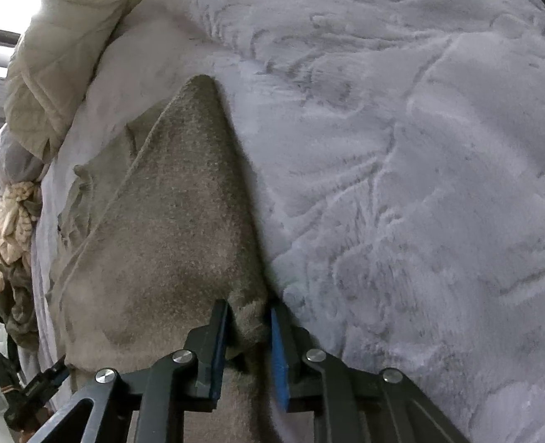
> quick q: pixel x=110, y=149 farther from cam than pixel x=284, y=80? (Y/N)
Y
> Please report the distance between the lens and pixel x=218, y=306.
0.110 m
> How much distance lies between pixel x=218, y=306 and pixel x=277, y=132, point to point?
0.082 m
> Given 0.068 m, is pixel x=277, y=132 nearer the camera than that? (Y/N)
N
